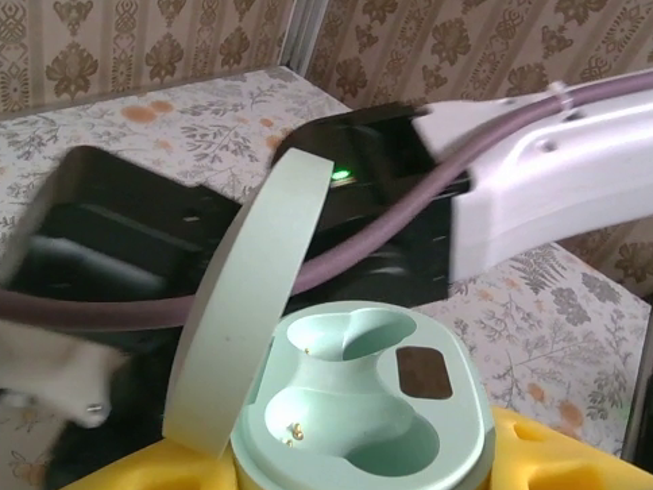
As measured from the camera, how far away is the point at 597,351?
60.2 cm

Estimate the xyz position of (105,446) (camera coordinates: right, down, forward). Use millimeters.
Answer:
(-103, 94, 249)

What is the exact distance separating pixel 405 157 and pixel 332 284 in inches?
2.28

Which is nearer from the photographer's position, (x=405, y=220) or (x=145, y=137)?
(x=405, y=220)

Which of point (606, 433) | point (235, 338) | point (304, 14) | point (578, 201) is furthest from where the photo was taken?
point (304, 14)

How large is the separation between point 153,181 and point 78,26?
532mm

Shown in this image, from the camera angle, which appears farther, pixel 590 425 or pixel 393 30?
pixel 393 30

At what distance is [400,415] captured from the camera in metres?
0.08

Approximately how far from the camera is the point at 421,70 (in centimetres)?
85.9

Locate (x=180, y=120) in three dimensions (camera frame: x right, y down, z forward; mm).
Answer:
(-188, -160, 689)

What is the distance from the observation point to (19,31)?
577 millimetres

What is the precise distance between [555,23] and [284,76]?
0.43m

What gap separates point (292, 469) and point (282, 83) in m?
0.87

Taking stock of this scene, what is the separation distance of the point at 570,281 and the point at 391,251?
601 mm

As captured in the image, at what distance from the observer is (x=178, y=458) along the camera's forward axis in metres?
0.07

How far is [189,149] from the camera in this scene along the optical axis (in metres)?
0.65

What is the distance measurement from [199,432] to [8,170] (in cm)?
54.9

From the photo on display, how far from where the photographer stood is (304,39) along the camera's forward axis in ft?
3.10

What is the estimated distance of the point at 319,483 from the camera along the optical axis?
0.06 m

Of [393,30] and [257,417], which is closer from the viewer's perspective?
[257,417]

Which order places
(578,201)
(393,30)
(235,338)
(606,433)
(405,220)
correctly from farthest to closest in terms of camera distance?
(393,30) → (606,433) → (578,201) → (405,220) → (235,338)

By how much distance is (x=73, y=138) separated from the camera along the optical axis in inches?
23.33

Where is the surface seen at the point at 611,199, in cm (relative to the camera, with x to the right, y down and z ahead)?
(11.8, -1.9, 21.1)
